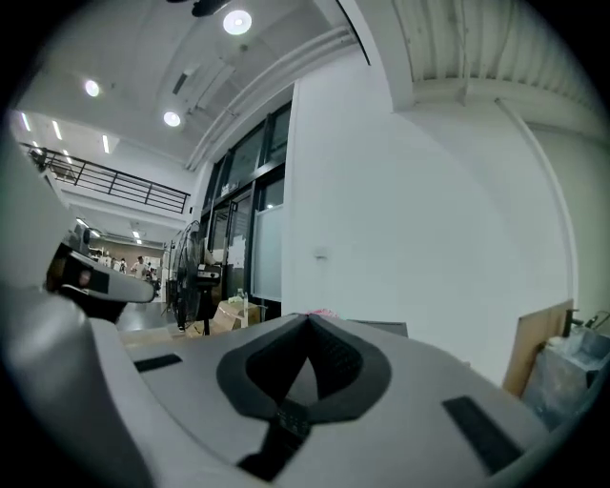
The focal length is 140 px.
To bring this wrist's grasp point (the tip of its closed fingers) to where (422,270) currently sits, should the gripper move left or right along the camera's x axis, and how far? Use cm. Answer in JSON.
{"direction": "right", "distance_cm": 66.7}

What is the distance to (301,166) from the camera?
4.351 ft

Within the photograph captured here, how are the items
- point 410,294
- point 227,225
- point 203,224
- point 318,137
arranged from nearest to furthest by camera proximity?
point 410,294, point 318,137, point 227,225, point 203,224

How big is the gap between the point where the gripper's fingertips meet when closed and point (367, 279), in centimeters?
86.5

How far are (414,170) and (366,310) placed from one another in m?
0.98

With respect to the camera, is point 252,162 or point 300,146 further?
point 252,162

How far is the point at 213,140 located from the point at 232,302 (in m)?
4.73

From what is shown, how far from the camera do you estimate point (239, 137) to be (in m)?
3.21

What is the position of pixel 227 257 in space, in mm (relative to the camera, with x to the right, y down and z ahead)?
(-1480, 248, 2443)

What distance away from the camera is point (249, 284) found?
6.281 ft

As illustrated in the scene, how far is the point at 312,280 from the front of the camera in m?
1.08

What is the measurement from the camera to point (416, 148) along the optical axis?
76.8 centimetres

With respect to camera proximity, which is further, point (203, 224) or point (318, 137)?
point (203, 224)

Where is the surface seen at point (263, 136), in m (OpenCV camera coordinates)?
(-0.888, -2.167, 2.434)

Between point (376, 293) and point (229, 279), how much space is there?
237.0 centimetres

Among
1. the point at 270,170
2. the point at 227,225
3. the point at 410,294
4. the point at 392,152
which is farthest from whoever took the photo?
the point at 227,225

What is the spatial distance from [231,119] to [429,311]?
509.7cm

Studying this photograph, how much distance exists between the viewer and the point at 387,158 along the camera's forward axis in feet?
2.89

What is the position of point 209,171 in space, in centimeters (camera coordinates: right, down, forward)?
(-324.7, -241.9, 390.2)

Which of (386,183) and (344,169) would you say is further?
(344,169)

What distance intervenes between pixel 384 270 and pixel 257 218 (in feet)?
6.24

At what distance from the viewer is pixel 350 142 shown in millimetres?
1066

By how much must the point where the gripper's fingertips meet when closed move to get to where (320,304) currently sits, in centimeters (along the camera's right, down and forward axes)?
(10.2, 38.8, 89.9)

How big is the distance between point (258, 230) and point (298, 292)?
1310 millimetres

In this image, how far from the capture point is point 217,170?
3854mm

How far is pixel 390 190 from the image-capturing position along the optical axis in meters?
0.85

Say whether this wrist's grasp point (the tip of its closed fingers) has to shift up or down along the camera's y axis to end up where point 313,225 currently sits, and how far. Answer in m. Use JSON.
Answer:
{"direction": "up", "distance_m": 0.206}
